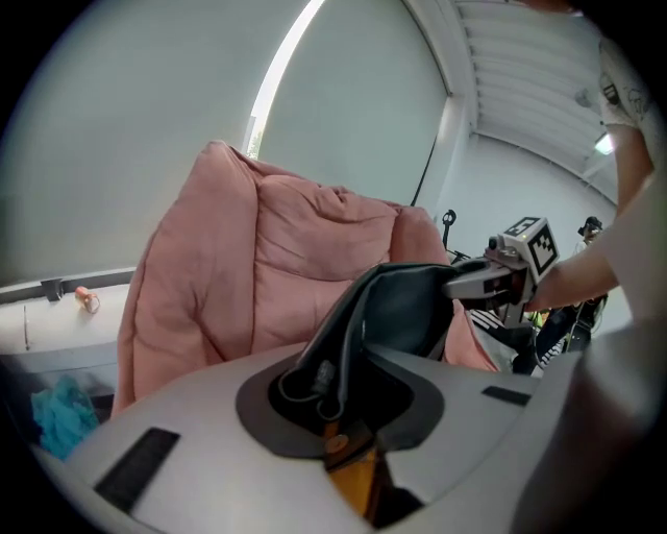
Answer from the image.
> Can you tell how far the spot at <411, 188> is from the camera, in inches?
57 inches
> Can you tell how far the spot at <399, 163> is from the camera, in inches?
42 inches
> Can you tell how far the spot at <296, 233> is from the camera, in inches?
12 inches
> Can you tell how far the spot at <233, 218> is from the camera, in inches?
9 inches
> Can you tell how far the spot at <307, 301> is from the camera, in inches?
13 inches
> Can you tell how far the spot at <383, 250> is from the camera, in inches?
17 inches
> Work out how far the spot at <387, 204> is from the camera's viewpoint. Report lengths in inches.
17 inches
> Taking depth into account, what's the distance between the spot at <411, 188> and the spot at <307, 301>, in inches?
65 inches
